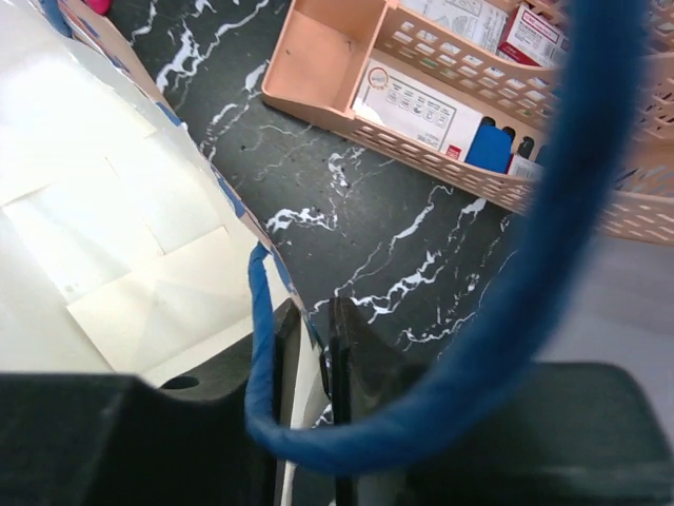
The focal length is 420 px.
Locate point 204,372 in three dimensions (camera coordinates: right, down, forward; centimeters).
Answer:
(-2.5, 2.2, 7.8)

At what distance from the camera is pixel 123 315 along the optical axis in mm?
355

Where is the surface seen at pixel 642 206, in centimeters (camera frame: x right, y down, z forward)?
(17.2, -2.9, 23.1)

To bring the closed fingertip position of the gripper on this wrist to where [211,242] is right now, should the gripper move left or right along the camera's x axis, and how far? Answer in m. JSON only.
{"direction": "left", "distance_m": 0.103}

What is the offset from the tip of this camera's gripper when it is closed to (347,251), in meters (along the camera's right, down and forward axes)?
(0.017, -0.022, 0.251)

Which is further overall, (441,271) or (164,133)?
(441,271)

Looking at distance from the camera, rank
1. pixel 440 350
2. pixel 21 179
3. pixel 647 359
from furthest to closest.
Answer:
pixel 440 350 > pixel 647 359 > pixel 21 179

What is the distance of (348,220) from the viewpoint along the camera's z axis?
0.394 m

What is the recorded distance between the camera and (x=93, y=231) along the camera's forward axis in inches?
13.39

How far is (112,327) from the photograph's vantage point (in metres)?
0.354

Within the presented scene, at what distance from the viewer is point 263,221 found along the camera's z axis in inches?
15.00

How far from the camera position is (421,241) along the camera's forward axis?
0.412 metres

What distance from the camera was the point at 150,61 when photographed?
0.339 meters

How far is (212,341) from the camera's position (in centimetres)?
37.5

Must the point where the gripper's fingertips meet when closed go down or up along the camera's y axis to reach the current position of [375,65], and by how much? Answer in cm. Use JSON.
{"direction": "up", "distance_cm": 17.0}

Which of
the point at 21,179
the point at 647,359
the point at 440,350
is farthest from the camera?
the point at 440,350

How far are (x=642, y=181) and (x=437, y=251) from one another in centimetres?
18.1

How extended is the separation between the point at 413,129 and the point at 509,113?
0.113 meters

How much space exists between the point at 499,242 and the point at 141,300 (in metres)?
0.348

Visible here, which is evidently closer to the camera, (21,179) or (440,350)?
(21,179)

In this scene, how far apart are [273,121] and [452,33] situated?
6.35 inches

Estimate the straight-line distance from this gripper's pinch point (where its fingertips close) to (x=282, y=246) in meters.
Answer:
0.245

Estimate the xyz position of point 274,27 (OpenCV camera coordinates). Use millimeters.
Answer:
(-54, -195, 351)

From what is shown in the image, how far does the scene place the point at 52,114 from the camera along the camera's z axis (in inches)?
12.61

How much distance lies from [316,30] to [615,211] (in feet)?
0.891

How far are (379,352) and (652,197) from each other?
0.675ft

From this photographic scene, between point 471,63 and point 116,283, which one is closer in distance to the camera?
point 471,63
